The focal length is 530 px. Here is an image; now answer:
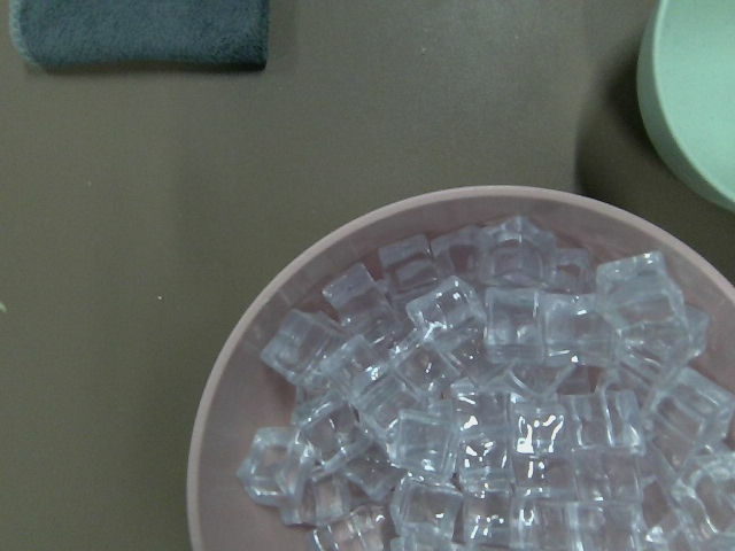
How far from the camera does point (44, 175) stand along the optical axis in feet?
0.900

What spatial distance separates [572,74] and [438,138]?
7.3 centimetres

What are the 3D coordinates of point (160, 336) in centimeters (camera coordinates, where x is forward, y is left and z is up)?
(27.4, 10.8, -3.3)

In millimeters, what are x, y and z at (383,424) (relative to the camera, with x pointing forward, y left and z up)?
(220, -6, -62)

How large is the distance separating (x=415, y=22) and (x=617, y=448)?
0.216 metres

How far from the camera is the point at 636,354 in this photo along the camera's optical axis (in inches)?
7.84

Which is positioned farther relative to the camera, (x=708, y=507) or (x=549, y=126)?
(x=549, y=126)

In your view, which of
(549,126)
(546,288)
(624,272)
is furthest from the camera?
(549,126)

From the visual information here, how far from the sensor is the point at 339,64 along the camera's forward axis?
267 millimetres

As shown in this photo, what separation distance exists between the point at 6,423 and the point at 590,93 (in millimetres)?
345

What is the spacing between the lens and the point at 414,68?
0.872ft

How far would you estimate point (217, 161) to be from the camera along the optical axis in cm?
27.1

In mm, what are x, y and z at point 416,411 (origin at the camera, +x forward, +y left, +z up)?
(220, -20, -57)

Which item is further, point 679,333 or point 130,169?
point 130,169

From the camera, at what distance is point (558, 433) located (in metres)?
0.214

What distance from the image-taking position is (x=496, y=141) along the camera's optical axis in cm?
26.5

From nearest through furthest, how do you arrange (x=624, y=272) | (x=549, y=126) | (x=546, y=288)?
1. (x=624, y=272)
2. (x=546, y=288)
3. (x=549, y=126)

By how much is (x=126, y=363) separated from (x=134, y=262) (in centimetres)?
5.3

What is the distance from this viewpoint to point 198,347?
274 mm

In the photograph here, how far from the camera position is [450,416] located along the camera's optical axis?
8.67 inches

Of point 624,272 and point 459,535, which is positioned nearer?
point 624,272

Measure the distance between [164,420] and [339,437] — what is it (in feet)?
0.359

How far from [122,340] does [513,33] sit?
0.828ft
